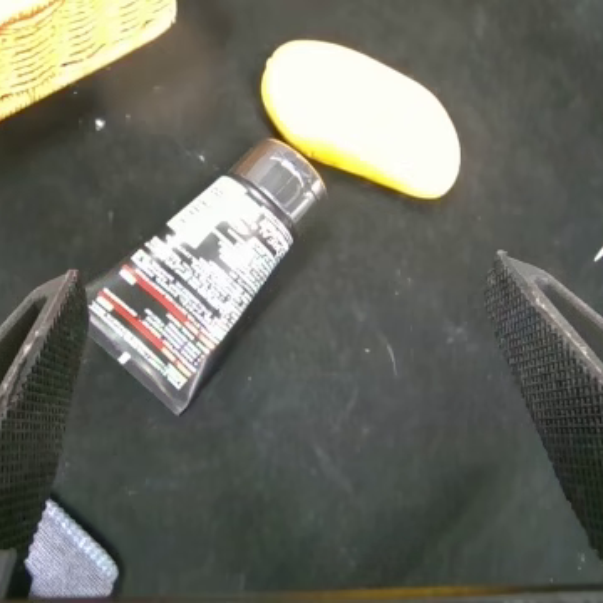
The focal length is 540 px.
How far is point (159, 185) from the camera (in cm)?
28.6
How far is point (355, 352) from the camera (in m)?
0.285
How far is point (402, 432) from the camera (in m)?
0.277
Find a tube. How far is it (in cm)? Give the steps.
Pixel: (173, 298)
Opposite edges: (124, 366), (285, 145)
Size in the image = √((285 - 124)² + (366 - 145)²) = 273 px
Actual size ≈ 13.0 cm
Distance from the camera = focal length · actual size / size in the image = 540 · 13.0 / 273 = 25.7 cm
